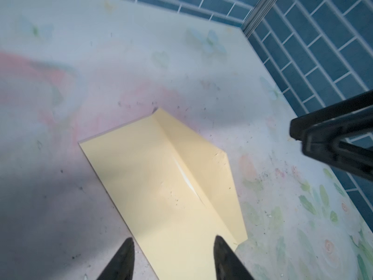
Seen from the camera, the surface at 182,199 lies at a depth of 211 millimeters.
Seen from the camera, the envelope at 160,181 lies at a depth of 207 millimeters.
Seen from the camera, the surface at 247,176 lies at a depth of 297 millimeters.
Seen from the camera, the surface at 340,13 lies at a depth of 468 millimeters.
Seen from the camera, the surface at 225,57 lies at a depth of 455 millimeters.
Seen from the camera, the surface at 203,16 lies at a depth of 518 millimeters.
